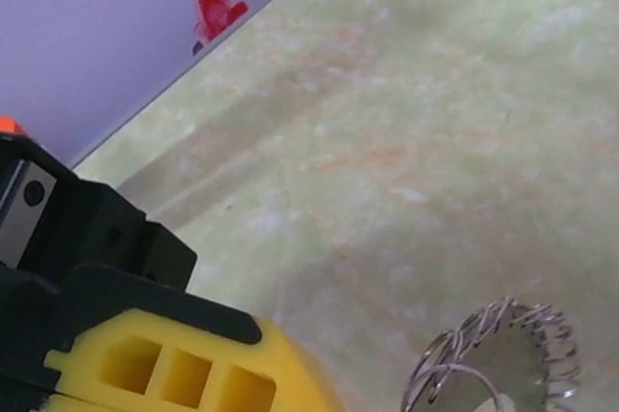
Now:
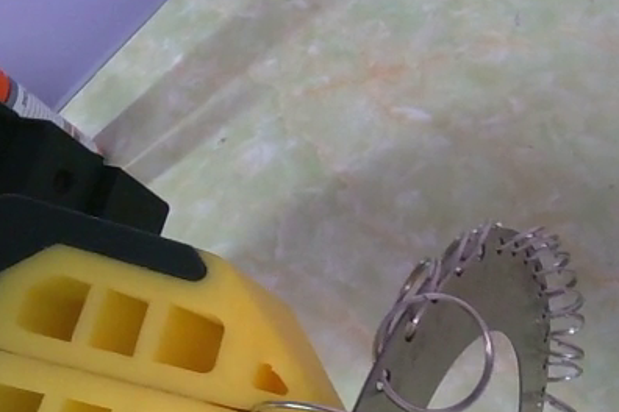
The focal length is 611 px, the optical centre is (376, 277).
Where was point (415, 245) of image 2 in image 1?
[406, 318]
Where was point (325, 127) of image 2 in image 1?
[327, 202]
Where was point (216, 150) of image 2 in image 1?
[222, 217]
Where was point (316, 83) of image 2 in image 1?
[321, 161]
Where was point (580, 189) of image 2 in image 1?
[561, 274]
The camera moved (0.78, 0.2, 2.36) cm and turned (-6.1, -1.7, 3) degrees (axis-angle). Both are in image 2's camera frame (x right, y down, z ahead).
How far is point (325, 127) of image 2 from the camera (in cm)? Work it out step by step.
Same point in image 1: (327, 202)
Lens distortion: small
Corrected for the turn = (327, 202) rotated by (6.1, 1.7, -3) degrees = (339, 137)
Disparity in x = 339 - 325 = 14 px
Pixels from centre = 339 - 376 = -37 px
Depth = (focal length · move right - pixels from centre · move ahead) / disparity = (611 · 0.78 - (-37) · 2.36) / 14 = (476.58 - (-87.32)) / 14 = 563.9 / 14 = 40.3 cm
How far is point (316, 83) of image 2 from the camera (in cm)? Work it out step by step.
Same point in image 1: (321, 161)
Lens distortion: small
Corrected for the turn = (321, 161) rotated by (6.1, 1.7, -3) degrees = (330, 95)
Disparity in x = 330 - 316 = 14 px
Pixels from centre = 330 - 376 = -46 px
Depth = (focal length · move right - pixels from centre · move ahead) / disparity = (611 · 0.78 - (-46) · 2.36) / 14 = (476.58 - (-108.56)) / 14 = 585.14 / 14 = 41.8 cm
